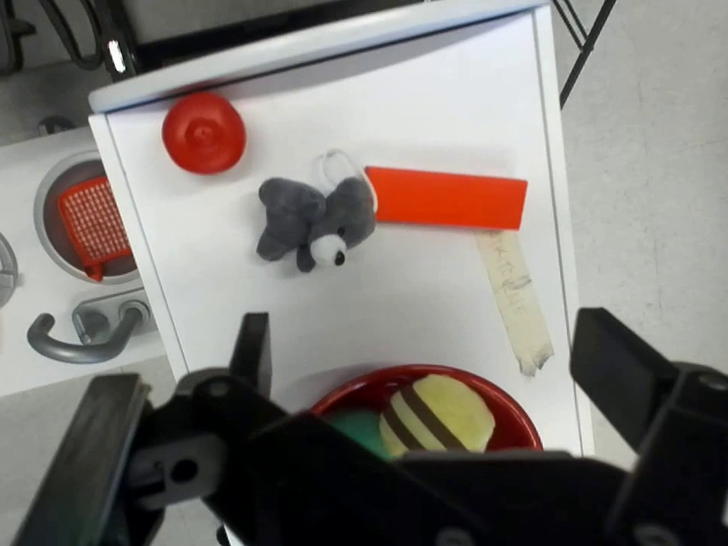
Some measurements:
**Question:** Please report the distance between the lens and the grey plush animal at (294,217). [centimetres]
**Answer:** 29.0

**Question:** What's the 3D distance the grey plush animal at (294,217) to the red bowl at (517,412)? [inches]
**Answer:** 6.5

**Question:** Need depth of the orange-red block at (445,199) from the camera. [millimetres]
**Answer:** 318

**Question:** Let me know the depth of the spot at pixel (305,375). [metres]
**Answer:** 0.346

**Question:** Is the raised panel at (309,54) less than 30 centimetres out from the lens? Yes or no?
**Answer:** yes

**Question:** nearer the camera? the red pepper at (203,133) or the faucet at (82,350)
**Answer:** red pepper

